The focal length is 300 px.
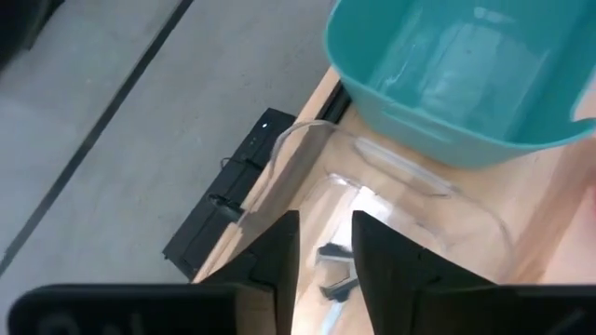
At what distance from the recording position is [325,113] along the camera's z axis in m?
0.325

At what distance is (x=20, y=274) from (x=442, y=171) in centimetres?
197.3

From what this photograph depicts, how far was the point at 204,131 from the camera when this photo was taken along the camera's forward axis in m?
1.406

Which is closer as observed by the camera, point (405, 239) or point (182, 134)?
point (405, 239)

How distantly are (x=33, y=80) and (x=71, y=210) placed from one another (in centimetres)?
95.9

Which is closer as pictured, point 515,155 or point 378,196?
point 515,155

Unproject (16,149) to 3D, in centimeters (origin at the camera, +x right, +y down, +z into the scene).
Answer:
(-161.8, -12.1, 170.1)

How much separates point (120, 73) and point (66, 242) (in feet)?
3.018

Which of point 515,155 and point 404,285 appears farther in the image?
point 515,155

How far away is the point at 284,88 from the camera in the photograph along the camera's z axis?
136.0cm

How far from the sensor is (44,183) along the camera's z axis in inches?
62.21

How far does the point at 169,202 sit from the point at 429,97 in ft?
4.220

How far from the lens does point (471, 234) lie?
0.887ft

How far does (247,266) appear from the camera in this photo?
65 millimetres

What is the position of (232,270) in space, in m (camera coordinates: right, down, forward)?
(-0.014, 0.021, 0.063)

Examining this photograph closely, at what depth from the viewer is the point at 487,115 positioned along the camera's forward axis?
0.958 ft

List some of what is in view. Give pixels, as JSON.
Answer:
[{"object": "clear bin", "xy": [391, 201]}]

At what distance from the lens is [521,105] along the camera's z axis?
0.938 ft
